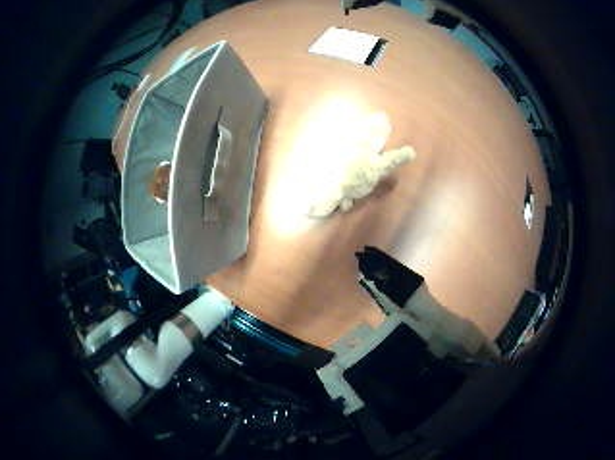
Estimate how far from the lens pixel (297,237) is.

About 26.4 centimeters.

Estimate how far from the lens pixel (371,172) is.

About 15.7 centimeters.

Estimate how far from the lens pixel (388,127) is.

About 14.2 centimeters.

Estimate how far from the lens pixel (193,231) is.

About 14.6 centimeters.

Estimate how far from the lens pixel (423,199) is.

About 21.3 centimeters.

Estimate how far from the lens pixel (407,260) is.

About 23.6 centimeters.

